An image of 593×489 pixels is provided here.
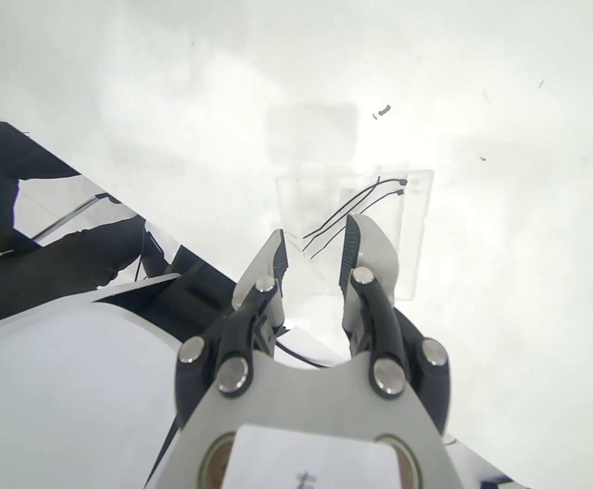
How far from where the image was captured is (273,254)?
0.10m

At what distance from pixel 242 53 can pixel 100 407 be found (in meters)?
0.32

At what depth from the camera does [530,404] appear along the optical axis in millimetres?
223

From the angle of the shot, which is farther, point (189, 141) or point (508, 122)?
point (189, 141)

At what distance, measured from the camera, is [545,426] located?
0.764ft

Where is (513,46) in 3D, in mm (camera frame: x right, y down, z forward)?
(116, -106, 119)

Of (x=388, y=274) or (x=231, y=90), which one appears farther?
(x=231, y=90)

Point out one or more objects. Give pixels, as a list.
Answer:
- clear tray (413,249)

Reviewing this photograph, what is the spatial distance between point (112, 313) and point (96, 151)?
0.16 m

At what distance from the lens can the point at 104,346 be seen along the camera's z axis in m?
0.20

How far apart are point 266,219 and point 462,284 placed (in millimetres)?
182

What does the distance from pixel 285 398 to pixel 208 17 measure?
0.21 m

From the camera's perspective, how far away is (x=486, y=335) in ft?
0.65

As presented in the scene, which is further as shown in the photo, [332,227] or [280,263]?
[332,227]

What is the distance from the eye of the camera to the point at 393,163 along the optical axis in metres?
0.15

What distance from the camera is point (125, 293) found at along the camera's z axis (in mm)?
335

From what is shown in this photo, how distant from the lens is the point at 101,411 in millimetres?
183

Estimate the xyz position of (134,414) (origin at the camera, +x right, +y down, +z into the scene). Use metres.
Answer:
(-0.168, 0.173, 0.192)
